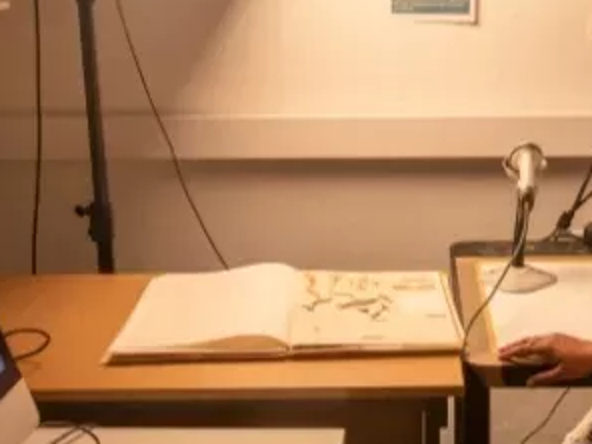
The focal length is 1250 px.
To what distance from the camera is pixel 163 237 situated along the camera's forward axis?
2.76m

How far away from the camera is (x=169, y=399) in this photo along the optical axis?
162cm

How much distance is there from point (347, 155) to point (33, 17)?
0.71 meters

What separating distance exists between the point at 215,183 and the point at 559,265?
0.90 m

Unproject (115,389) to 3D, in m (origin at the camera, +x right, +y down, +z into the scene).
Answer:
(-0.23, 0.22, 1.62)

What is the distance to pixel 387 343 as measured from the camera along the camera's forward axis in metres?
1.71

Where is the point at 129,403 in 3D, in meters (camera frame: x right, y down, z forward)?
(-0.22, 0.24, 1.64)

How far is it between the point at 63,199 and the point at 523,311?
1.26m

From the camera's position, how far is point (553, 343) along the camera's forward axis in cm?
162

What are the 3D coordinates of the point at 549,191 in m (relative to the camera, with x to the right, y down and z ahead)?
(0.55, -0.07, 2.69)

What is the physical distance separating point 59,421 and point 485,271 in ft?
2.46

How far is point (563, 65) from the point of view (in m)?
2.61

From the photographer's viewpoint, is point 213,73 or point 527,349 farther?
point 213,73

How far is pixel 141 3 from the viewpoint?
8.61ft

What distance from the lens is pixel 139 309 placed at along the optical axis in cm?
190

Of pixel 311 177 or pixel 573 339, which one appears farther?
pixel 311 177

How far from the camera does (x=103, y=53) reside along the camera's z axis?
8.69 ft

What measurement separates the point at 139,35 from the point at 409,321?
1107 millimetres

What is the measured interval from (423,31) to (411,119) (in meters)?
0.18

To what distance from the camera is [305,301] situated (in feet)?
6.21

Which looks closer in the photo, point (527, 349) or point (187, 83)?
point (527, 349)
